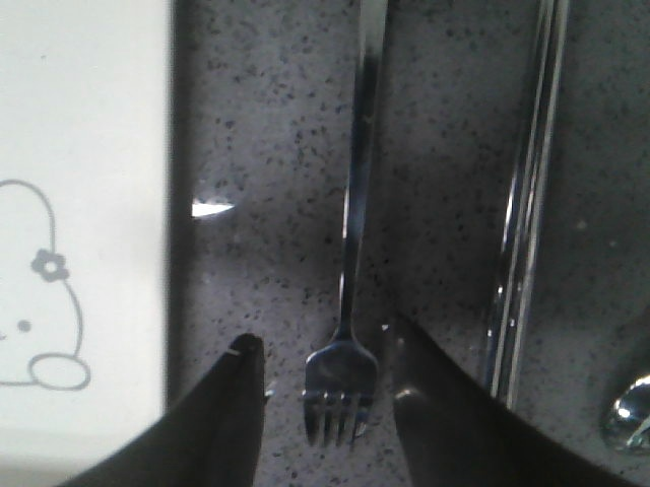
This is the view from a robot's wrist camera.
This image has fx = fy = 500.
need to line up on the fork at (341,369), how much each way
Answer in a sentence.
Answer:
Shift it 0.3 centimeters right and 3.3 centimeters down.
How far must you still advance to be level with the fork at (341,369)? Tell me briefly.
Answer:
Around 4.5 centimeters to go.
